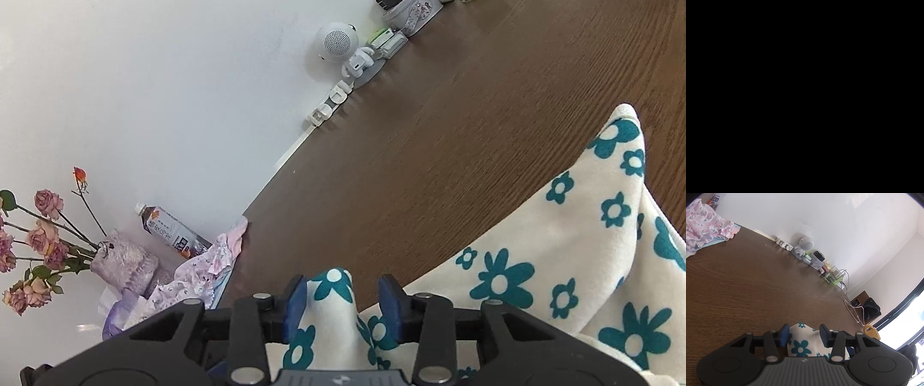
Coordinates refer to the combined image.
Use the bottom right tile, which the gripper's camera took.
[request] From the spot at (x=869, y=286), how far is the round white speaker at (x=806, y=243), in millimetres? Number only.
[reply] 1331
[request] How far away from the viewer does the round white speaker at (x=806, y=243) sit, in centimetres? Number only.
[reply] 53.8
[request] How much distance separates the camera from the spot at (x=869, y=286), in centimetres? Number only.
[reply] 145.5
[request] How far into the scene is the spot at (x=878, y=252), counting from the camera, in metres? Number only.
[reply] 0.977
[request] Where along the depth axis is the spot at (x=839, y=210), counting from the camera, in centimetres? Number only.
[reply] 46.5
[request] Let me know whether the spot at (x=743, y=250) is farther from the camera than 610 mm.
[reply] no
